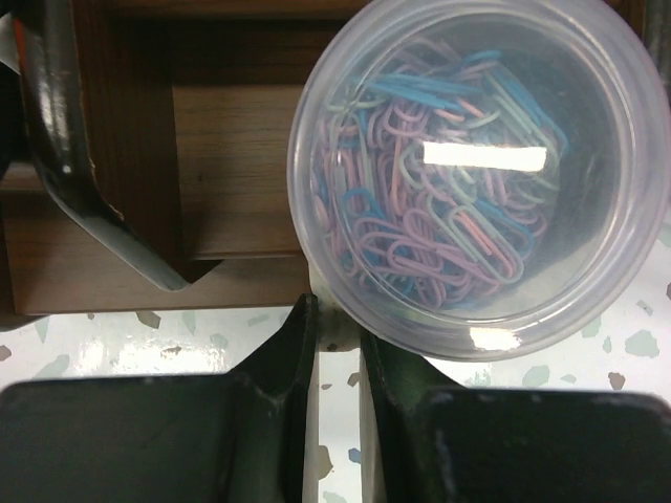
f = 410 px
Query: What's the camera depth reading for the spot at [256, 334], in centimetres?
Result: approx. 20.3 centimeters
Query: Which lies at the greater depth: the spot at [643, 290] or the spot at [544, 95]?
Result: the spot at [643, 290]
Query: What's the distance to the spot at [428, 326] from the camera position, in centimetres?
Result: approx. 8.3 centimeters
